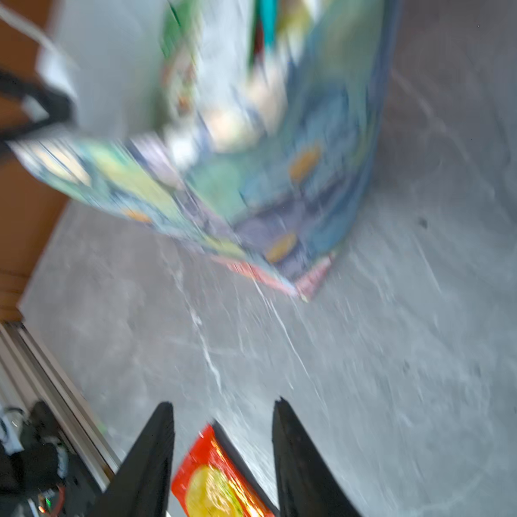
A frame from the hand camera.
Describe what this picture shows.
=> A gripper's two dark fingers are positioned around a shiny red and yellow packet above a grey marble-look surface, with a colorful patterned bag holding several items nearby.
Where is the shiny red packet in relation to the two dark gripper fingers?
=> The red packet is between the two dark gripper fingers.
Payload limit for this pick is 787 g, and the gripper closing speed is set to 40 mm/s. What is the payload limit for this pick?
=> 787 g
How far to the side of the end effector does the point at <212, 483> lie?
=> 1.3cm left.
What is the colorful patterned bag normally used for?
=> Carrying shopping or other items
